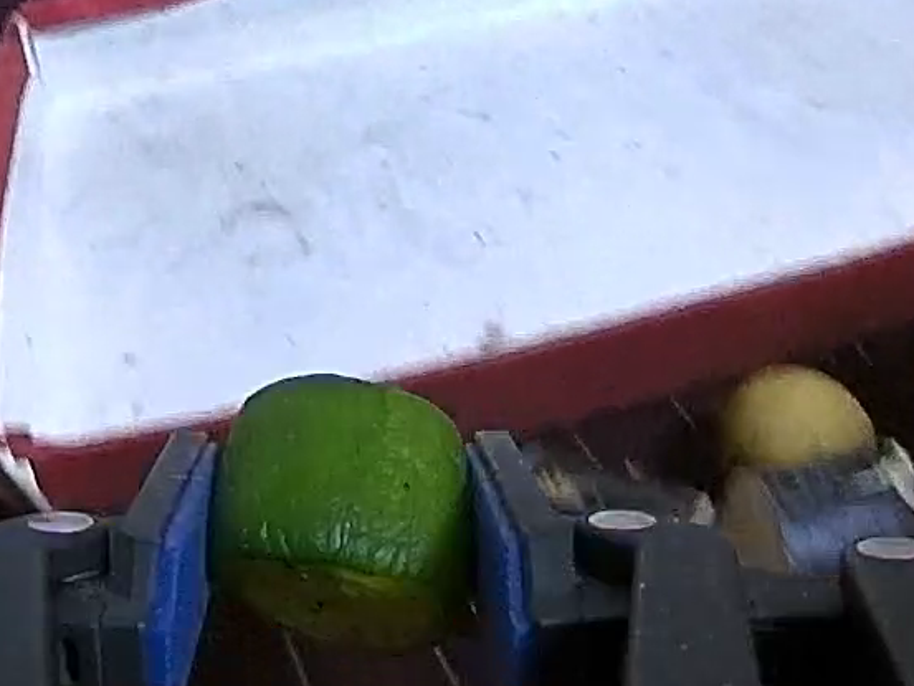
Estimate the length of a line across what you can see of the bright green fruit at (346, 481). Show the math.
Physical span ≈ 3.1 cm
Edge pixels: (330, 644), (356, 381)
Span in pixels = √((356 - 330)² + (644 - 381)²) = 264 px
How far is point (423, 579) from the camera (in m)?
0.129
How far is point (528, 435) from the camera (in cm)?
24.9
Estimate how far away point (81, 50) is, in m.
0.383
